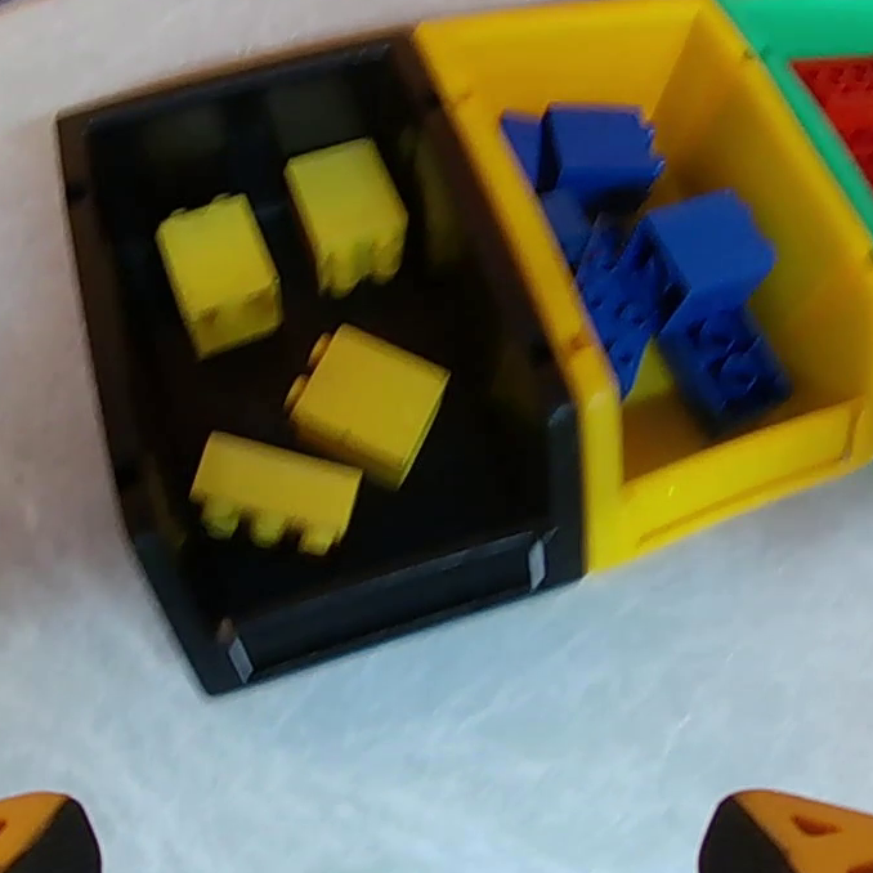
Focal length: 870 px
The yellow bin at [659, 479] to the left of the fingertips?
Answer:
No.
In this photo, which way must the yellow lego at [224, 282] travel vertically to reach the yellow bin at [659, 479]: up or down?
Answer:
Down.
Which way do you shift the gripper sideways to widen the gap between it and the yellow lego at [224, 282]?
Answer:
Right.
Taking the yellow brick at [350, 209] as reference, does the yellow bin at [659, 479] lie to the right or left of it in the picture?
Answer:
Right.
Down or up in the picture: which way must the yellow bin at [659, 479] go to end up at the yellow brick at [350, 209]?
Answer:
Up.
